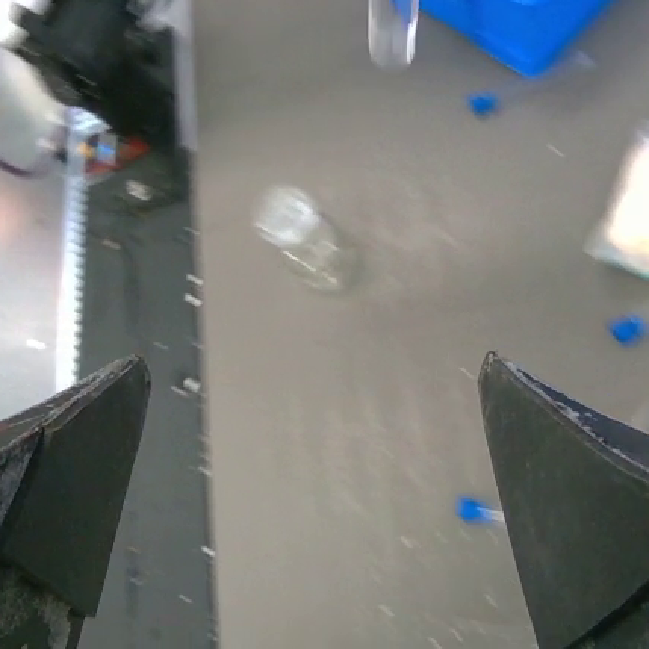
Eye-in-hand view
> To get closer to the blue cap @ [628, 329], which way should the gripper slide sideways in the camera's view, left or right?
Right
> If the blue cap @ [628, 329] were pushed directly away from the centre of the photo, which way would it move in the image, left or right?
Right
